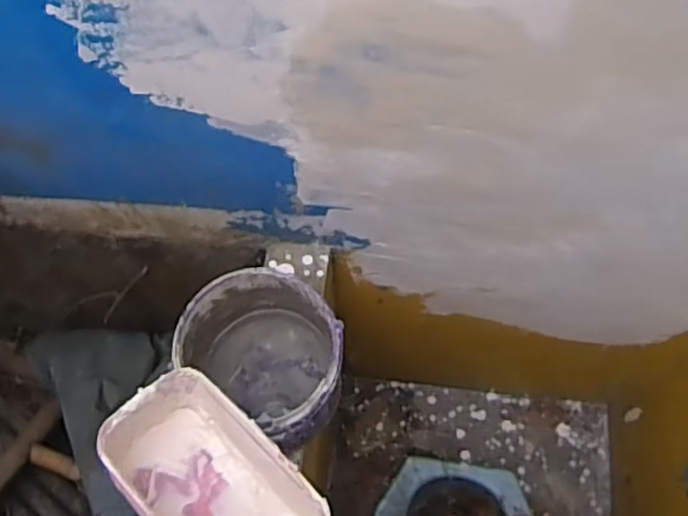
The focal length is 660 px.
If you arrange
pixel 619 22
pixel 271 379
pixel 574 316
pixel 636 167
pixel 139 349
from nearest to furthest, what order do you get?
pixel 619 22, pixel 636 167, pixel 271 379, pixel 574 316, pixel 139 349

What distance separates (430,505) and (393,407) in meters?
0.26

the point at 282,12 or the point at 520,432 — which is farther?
the point at 520,432

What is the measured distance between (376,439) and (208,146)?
1.01 m

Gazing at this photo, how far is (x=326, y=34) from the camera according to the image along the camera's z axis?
22.47 inches

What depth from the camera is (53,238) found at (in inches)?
41.58

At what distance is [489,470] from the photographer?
1554 mm

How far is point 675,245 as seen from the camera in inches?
34.16

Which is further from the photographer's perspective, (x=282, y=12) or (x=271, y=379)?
(x=271, y=379)

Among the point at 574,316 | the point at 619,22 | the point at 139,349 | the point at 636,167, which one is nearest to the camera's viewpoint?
the point at 619,22

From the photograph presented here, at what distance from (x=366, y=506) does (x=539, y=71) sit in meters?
1.20

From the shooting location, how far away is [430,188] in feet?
2.64

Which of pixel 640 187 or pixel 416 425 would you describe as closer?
pixel 640 187

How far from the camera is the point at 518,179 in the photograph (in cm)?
77.2

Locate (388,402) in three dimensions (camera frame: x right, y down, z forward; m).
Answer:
(0.106, 0.351, 1.618)

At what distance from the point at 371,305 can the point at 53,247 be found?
0.79 meters

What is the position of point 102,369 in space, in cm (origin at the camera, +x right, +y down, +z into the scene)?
(-46.0, 21.2, 121.4)

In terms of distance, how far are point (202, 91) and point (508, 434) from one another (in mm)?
1241

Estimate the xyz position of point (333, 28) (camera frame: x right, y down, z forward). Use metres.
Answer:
(-0.009, -0.195, 0.564)

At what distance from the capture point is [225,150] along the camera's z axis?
76.5 centimetres

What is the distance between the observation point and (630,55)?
22.14 inches

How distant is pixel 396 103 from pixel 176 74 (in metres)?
0.22

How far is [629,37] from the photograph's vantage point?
544 millimetres
